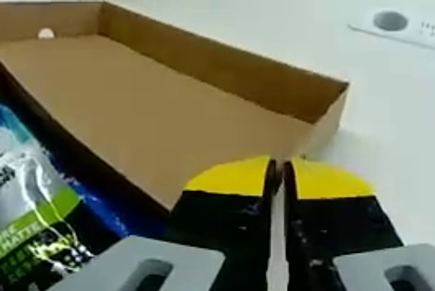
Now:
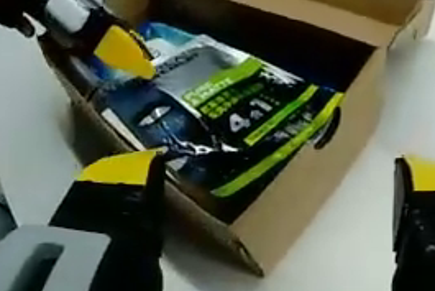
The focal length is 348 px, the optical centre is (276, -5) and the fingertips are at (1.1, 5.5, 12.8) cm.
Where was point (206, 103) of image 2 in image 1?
[7, 258]
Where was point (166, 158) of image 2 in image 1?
out of view
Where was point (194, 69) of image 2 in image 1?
[5, 201]
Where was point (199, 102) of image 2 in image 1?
[0, 255]
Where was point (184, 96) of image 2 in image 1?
out of view
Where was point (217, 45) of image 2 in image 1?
[40, 160]
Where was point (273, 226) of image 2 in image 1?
out of view
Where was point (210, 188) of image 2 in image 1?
out of view
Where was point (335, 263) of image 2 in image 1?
out of view
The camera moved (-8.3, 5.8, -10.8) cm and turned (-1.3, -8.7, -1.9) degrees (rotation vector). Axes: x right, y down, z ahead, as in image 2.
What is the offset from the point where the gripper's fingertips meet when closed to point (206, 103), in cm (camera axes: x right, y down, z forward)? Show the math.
In image 1: (7, 258)
Lens distortion: too large to triangulate
Estimated depth ≈ 23.3 cm
Right of the camera ≈ -4.9 cm
Down from the camera ≈ 7.6 cm
From the fingertips = (right, down, depth) - fingertips = (-4.9, 7.6, 23.3) - (1.1, 5.5, 12.8) = (-6.0, 2.1, 10.5) cm
Is that point where the fingertips would close? no
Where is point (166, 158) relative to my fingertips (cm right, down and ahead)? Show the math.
In image 1: out of view, so can't triangulate
Estimated depth ≈ 18.8 cm
Right of the camera ≈ -6.7 cm
Down from the camera ≈ 9.9 cm
From the fingertips = (right, down, depth) - fingertips = (-6.7, 9.9, 18.8) - (1.1, 5.5, 12.8) = (-7.8, 4.4, 6.0) cm
Is that point where the fingertips would close? no
